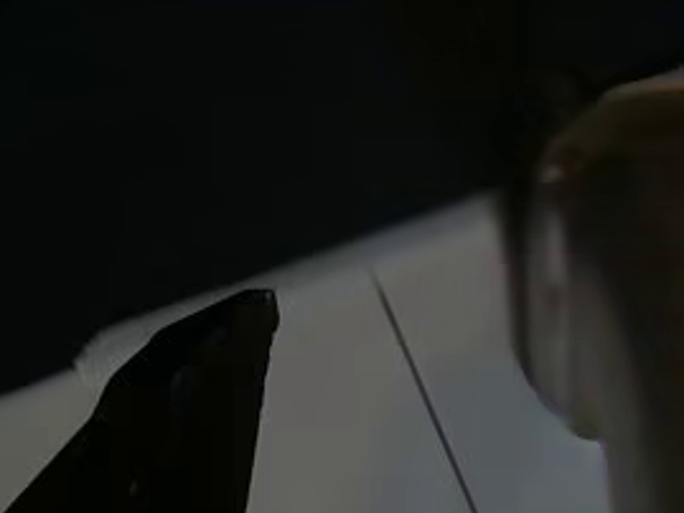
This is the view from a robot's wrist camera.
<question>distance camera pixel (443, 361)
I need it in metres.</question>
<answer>0.56m, roughly.</answer>
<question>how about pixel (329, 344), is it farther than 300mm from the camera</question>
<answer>Yes</answer>
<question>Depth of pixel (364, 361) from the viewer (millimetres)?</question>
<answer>Maybe 570mm.</answer>
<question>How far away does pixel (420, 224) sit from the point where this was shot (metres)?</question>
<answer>It's 0.53m away.</answer>
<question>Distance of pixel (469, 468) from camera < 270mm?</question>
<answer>No</answer>
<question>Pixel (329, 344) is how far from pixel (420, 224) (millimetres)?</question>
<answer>approx 89mm</answer>
